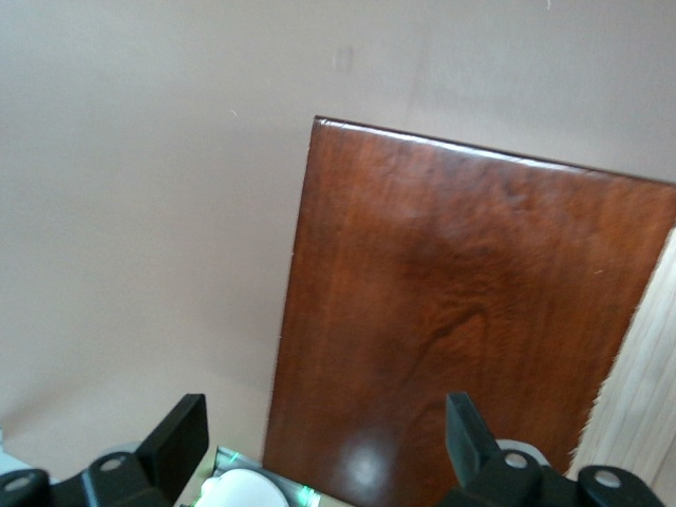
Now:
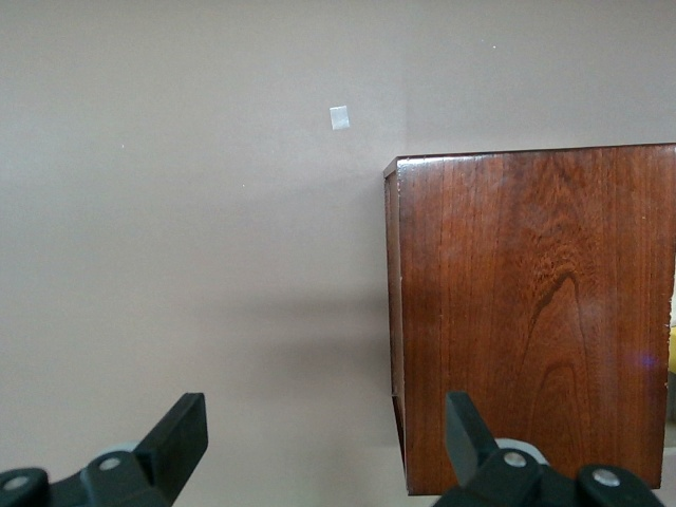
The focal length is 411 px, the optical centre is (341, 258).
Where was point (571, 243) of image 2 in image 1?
[494, 275]
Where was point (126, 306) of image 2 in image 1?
[116, 203]
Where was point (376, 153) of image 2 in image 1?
[373, 109]
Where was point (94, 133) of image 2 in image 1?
[112, 26]
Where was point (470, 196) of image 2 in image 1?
[385, 183]
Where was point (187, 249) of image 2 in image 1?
[173, 164]
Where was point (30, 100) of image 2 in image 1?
out of view
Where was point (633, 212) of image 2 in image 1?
[586, 261]
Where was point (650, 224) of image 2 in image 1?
[605, 282]
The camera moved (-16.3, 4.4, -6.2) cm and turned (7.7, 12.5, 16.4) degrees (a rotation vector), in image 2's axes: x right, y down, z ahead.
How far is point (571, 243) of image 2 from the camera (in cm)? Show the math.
Same point in image 1: (494, 275)
Lens distortion: small
Without the rotation = (494, 275) rotated by (-7.7, -12.5, -16.4) degrees = (406, 298)
Disparity in x = 406 − 571 = -165 px
Pixels from centre = 406 − 341 = 65 px
Depth = (focal length × move right − pixels from centre × move ahead) / disparity = (411 × (-16.3) − 65 × (-6.2)) / (-165) = (-6699.3 − (-403)) / (-165) = -6296.3 / (-165) = 38.2 cm
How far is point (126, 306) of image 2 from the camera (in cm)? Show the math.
Same point in image 1: (116, 203)
Lens distortion: small
Without the rotation = (116, 203) rotated by (-7.7, -12.5, -16.4) degrees = (-18, 344)
Disparity in x = -18 − 126 = -144 px
Pixels from centre = -18 − 341 = -359 px
Depth = (focal length × move right − pixels from centre × move ahead) / disparity = (411 × (-16.3) − (-359) × (-6.2)) / (-144) = (-6699.3 − 2225.8) / (-144) = -8925.1 / (-144) = 62.0 cm
